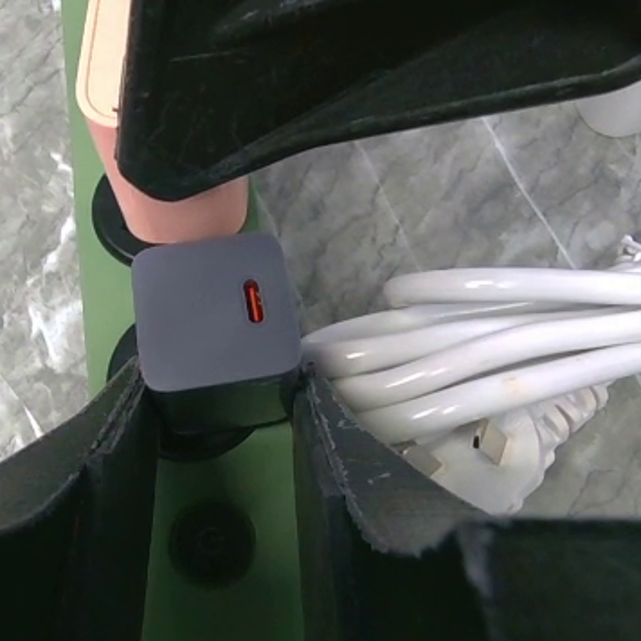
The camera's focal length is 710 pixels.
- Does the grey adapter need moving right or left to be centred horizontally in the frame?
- right
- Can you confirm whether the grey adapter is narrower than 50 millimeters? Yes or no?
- yes
